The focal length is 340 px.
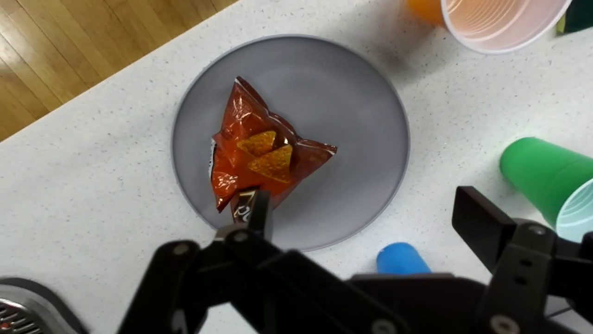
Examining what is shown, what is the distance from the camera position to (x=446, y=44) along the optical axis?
35.0cm

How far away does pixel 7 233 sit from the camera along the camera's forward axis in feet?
1.349

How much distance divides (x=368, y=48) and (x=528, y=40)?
14.6cm

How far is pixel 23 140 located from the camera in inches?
14.28

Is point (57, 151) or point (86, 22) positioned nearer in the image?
point (57, 151)

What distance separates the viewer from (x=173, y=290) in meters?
0.086

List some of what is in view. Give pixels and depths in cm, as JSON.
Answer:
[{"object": "red chip bag", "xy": [249, 121], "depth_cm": 31.5}, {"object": "green cup", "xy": [546, 176], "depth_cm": 33.9}, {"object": "grey plate", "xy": [352, 106], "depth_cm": 36.8}]

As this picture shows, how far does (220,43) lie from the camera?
33.5 centimetres

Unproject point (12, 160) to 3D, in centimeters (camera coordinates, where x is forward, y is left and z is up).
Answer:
(37.2, 31.6, 0.3)

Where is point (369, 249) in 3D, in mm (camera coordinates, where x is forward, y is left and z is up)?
(465, -95, -119)

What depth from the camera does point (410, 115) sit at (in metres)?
0.383

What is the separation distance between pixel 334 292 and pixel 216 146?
11.26 inches

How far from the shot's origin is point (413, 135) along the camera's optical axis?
393mm

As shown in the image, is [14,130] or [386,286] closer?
[386,286]

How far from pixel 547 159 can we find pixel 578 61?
0.384 feet

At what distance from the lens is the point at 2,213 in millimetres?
399

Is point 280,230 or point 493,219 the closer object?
point 493,219

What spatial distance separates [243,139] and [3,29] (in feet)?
4.061
